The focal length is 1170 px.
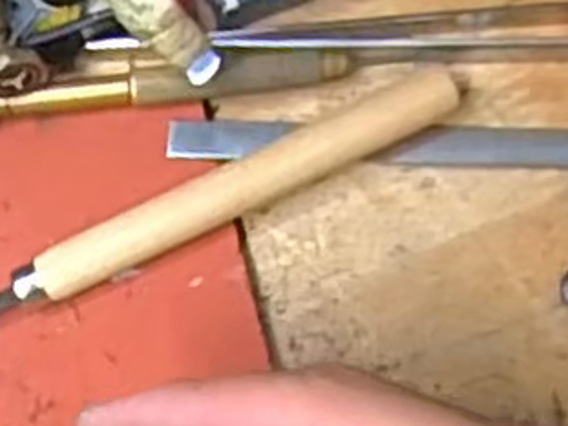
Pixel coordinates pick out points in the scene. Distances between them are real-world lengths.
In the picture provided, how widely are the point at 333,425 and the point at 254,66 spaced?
0.104m

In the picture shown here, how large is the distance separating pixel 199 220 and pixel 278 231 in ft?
0.071

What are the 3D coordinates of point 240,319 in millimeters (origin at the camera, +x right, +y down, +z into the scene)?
(-10, 24, 262)

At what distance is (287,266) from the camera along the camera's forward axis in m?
0.271

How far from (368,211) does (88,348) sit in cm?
7.1

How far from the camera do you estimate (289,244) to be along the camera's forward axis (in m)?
0.272

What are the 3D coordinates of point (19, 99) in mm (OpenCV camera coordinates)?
(-60, -26, 265)

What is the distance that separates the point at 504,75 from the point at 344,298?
0.064 meters

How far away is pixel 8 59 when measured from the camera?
25.2cm

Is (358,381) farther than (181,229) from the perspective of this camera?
No

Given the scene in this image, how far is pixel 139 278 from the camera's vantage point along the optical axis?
0.264 metres

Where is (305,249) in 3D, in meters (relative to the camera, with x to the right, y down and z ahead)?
(0.005, 0.008, 0.271)

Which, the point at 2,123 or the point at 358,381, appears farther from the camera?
the point at 2,123

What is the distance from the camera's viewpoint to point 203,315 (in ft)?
0.861

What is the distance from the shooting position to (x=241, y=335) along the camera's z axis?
261 millimetres

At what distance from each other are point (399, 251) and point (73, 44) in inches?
3.55

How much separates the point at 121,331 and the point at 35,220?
33mm

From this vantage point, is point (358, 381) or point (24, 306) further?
point (24, 306)

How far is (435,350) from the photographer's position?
0.265 metres

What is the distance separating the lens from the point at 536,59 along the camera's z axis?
28.1 centimetres

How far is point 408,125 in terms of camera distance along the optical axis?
26.3cm
